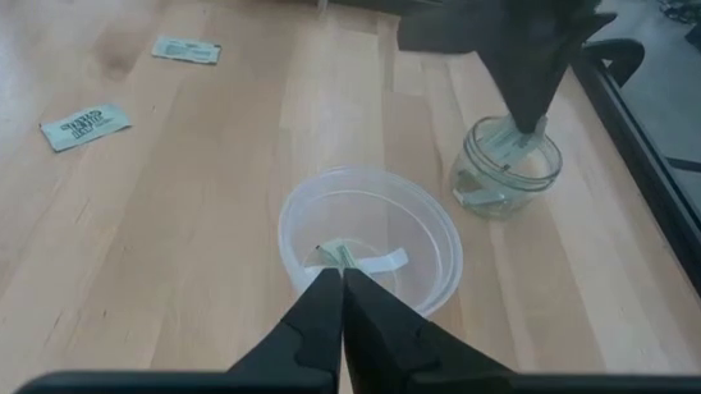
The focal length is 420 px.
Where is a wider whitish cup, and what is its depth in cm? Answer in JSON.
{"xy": [434, 237], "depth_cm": 25.7}
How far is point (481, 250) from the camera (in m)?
0.309
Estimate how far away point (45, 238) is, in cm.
26.7
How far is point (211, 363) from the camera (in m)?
0.236
